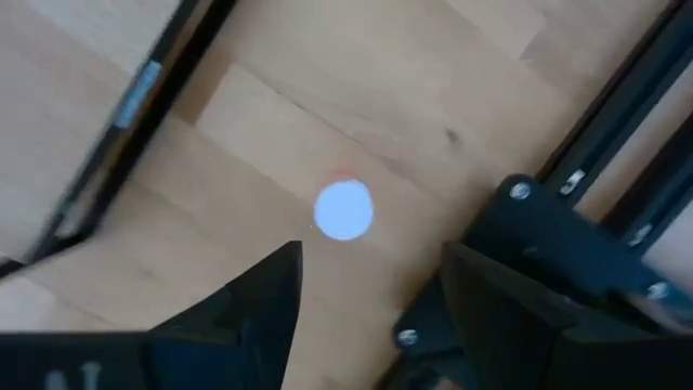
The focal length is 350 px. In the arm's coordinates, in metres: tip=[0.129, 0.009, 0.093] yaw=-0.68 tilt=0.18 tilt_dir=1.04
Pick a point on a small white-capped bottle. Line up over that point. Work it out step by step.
Small white-capped bottle: at (345, 209)
Where the gripper would land: (373, 213)
Gap right in the picture ~ -0.013 m
Gap up in the picture ~ 0.001 m
Picture right, in the arm's axes = (cos(yaw), sin(yaw)) = (cos(-0.68), sin(-0.68)) = (0.778, -0.629)
Picture up, in the arm's axes = (-sin(yaw), cos(yaw)) = (0.629, 0.778)
Move = gap right * picture right + gap up * picture up = -0.013 * (0.778, -0.629) + 0.001 * (0.629, 0.778) = (-0.009, 0.009) m
New position = tip + move = (0.129, 0.009) + (-0.009, 0.009) = (0.120, 0.018) m
Distance to move = sqrt((-0.009)**2 + 0.009**2) = 0.013 m
Lined up already (within 0.02 m)? 0.013 < 0.02, so yes
